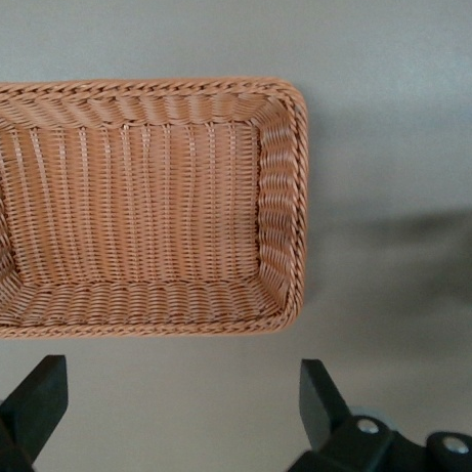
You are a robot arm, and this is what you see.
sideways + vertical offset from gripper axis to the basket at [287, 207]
right: 0.085 metres and up: 0.065 metres
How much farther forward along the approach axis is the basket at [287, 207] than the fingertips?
roughly 0.226 metres
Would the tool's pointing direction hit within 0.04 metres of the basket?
no
